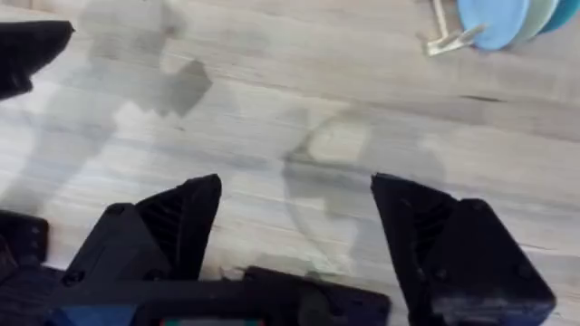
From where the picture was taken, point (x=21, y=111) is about 18.4 inches away.
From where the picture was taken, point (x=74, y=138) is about 18.3 inches away.
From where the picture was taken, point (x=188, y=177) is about 17.9 inches away.
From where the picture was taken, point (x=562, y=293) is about 16.7 inches away.
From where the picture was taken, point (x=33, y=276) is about 19.3 inches away.
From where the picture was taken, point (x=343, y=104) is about 16.7 inches away.
